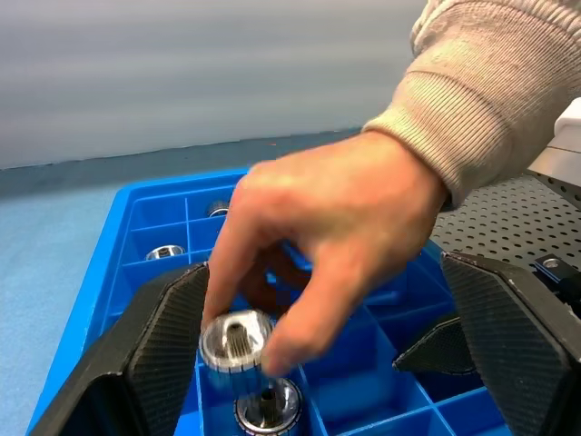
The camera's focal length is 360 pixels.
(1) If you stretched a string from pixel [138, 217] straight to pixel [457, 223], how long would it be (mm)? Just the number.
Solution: 324
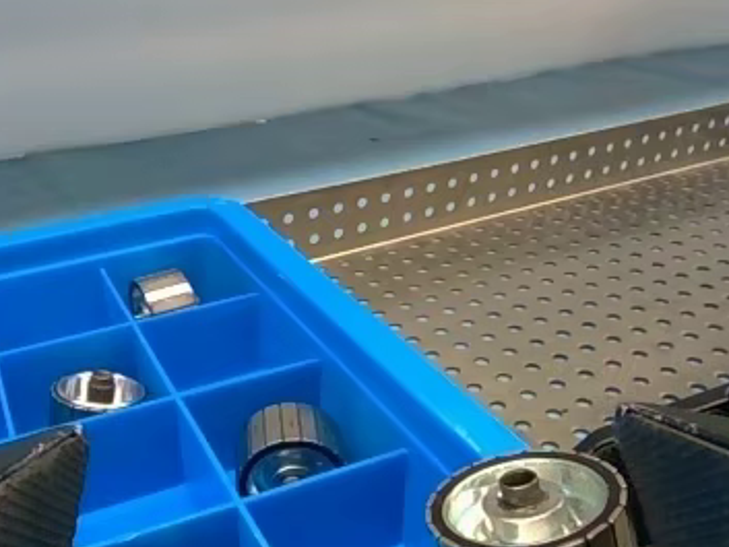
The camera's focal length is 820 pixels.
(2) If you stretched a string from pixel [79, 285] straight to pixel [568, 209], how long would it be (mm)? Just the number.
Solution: 287
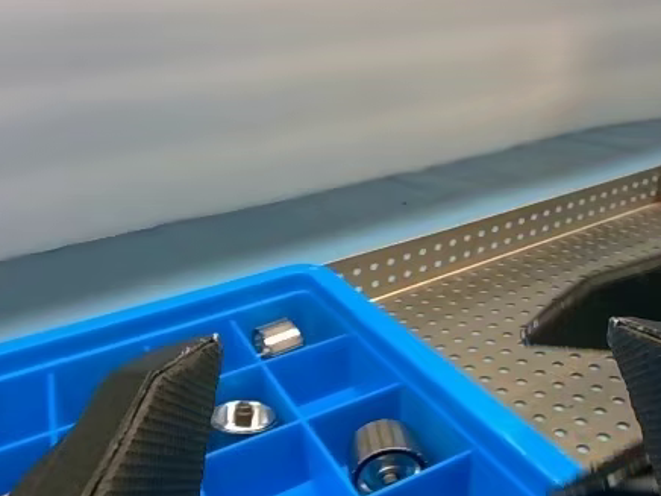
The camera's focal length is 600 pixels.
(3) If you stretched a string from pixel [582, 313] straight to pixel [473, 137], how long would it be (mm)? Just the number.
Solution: 568
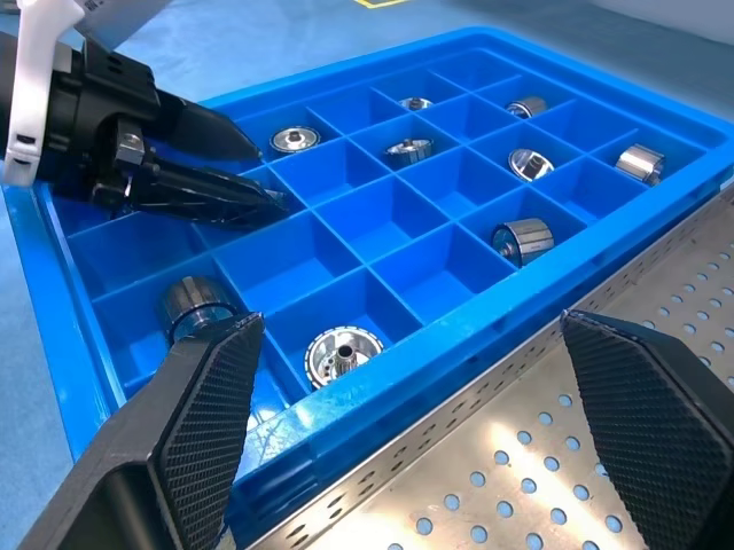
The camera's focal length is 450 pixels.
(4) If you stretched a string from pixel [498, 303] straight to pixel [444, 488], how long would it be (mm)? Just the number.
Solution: 81
